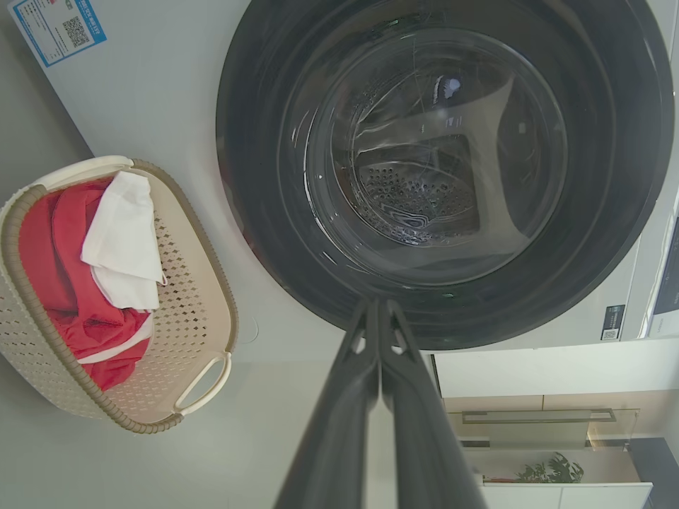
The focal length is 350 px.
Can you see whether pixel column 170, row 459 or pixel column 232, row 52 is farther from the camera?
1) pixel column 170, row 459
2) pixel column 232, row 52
1) pixel column 170, row 459
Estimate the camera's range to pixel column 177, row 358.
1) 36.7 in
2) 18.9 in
2) 18.9 in
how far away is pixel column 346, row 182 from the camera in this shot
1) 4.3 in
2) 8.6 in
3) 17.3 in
3) 17.3 in
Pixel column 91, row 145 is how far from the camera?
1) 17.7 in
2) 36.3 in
1) 17.7 in
